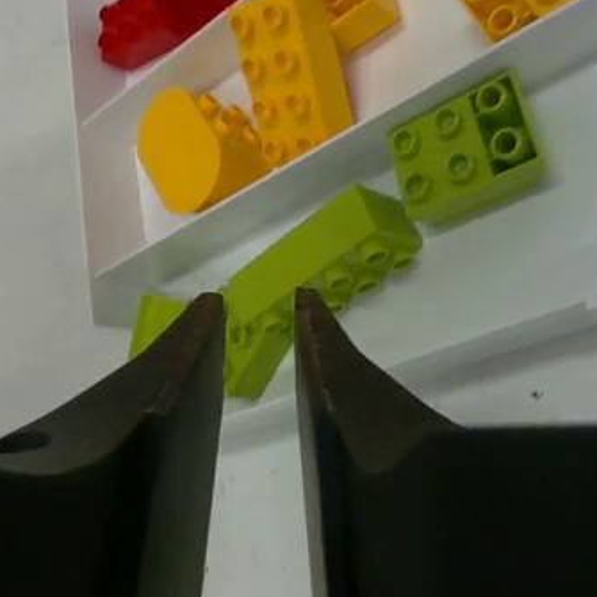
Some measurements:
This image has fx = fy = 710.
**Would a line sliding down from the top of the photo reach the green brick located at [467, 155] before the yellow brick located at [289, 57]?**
no

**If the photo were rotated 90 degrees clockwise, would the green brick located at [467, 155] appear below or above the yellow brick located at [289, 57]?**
below

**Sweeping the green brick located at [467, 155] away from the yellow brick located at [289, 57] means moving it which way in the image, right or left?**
right

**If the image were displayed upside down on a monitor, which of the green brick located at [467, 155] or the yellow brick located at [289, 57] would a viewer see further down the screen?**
the yellow brick

